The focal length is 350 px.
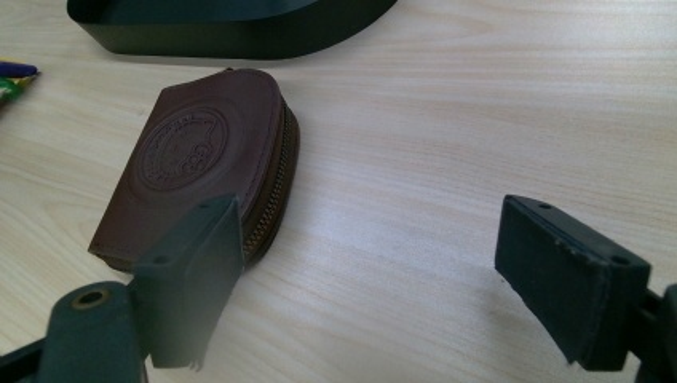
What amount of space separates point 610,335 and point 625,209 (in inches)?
3.12

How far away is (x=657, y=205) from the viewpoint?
12.0cm

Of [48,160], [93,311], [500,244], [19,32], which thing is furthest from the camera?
[19,32]

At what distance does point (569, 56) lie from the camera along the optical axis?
0.514 feet

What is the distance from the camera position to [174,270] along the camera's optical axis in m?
0.064

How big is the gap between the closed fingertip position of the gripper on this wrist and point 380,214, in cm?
3.8

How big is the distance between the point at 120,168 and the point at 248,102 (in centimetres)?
10.7

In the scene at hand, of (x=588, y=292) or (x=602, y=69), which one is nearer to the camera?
(x=588, y=292)

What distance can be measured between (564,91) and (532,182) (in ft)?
0.156

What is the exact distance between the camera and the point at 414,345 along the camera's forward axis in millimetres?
122

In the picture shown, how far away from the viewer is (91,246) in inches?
6.10

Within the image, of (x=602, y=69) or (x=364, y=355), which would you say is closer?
(x=364, y=355)

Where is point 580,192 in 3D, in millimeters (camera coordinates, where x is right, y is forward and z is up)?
(91, 129, 0)

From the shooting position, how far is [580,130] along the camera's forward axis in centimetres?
14.0

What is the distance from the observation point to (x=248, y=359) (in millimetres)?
136

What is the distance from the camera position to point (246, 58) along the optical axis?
224 mm

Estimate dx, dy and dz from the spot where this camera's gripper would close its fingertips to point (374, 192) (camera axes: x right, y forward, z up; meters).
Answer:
(0.007, 0.042, 0.006)

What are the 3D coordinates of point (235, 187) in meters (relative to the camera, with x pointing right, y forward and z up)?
(-0.042, 0.141, 0.001)

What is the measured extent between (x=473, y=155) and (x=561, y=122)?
38 millimetres

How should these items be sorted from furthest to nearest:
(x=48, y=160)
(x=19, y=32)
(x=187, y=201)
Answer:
(x=19, y=32) > (x=48, y=160) > (x=187, y=201)

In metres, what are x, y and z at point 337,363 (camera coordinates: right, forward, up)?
(0.000, 0.126, -0.063)

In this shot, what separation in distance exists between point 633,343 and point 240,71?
0.596 feet

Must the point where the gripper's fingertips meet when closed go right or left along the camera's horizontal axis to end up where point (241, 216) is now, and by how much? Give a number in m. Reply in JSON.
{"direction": "left", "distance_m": 0.046}

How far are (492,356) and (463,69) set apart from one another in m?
0.129

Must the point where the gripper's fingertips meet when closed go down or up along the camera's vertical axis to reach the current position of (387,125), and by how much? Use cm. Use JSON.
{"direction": "up", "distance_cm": 3.9}

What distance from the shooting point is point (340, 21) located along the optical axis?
196 mm
